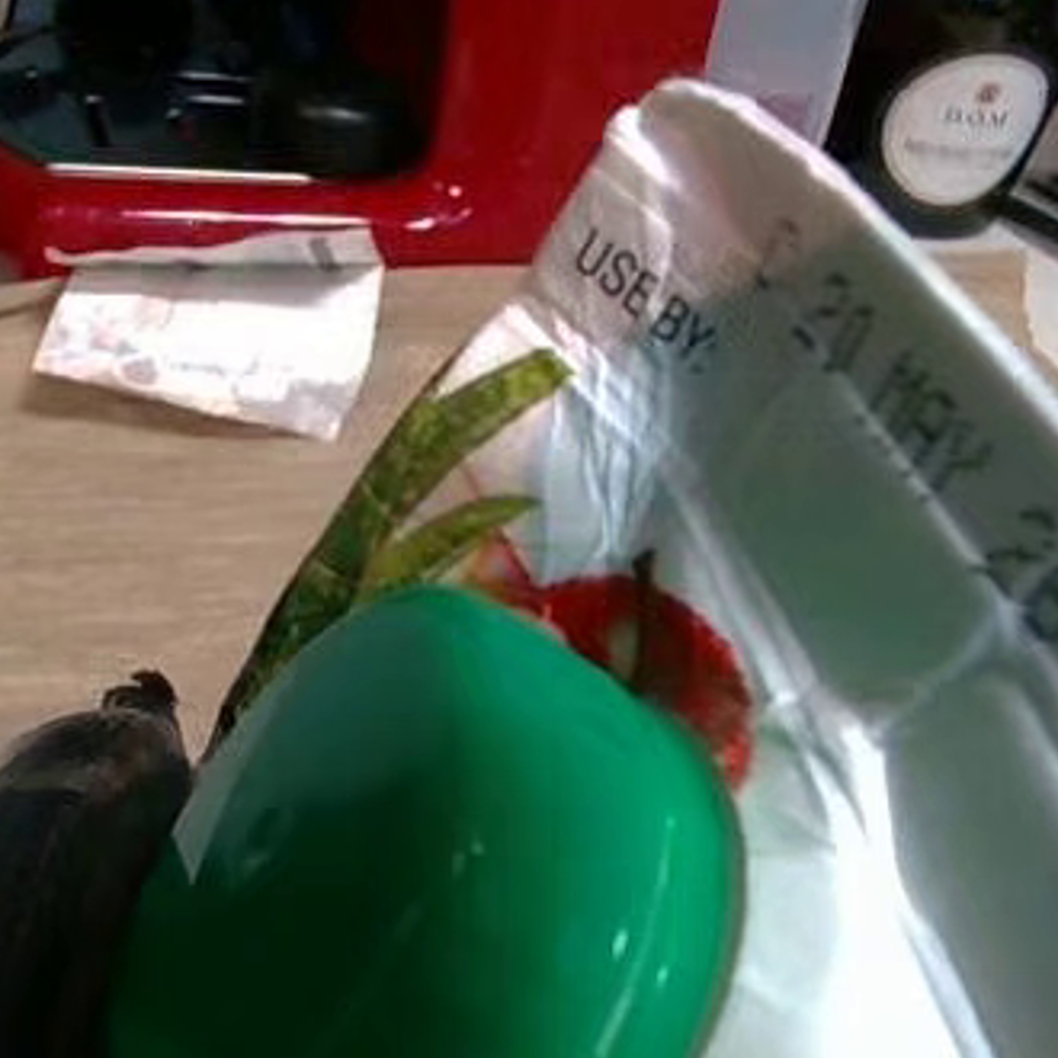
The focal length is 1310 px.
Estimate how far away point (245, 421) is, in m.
0.29
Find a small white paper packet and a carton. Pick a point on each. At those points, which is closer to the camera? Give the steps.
Small white paper packet: at (213, 341), depth ≈ 29.7 cm
Carton: at (828, 793), depth ≈ 6.6 cm
Depths: 6.6 < 29.7
Answer: carton
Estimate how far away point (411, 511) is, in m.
0.08
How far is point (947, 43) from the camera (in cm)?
43.9
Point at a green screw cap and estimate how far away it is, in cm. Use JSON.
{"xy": [424, 973], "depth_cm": 5.9}
